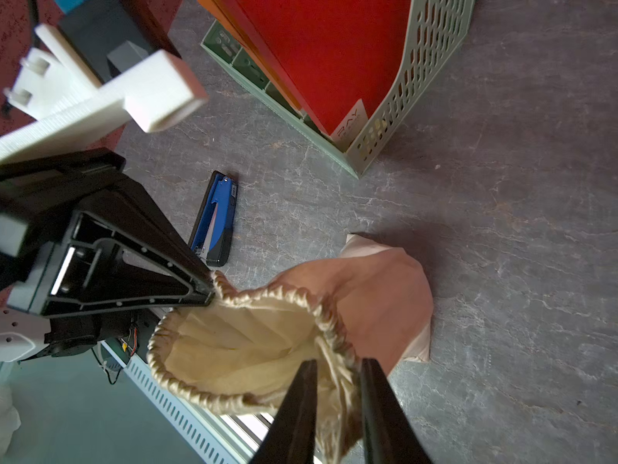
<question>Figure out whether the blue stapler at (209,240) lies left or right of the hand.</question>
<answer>left</answer>
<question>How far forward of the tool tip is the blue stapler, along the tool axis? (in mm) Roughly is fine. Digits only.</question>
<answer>330</answer>
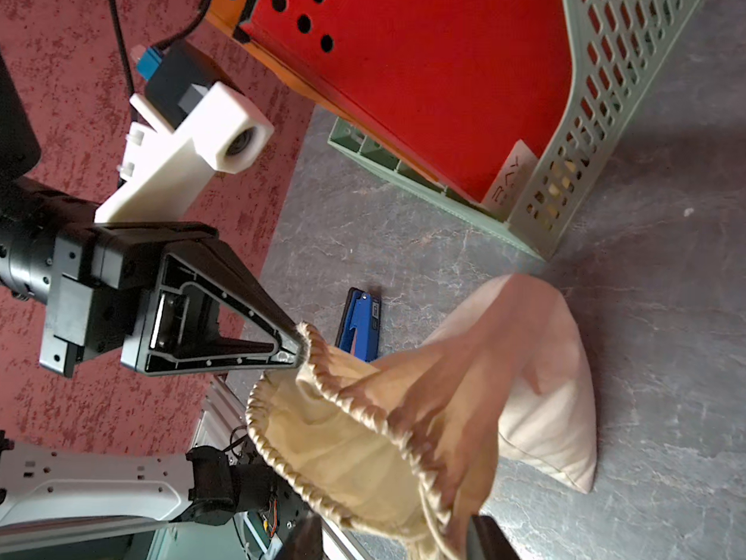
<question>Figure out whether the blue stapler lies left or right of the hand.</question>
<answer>left</answer>
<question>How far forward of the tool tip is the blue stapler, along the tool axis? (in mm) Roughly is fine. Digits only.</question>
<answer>394</answer>
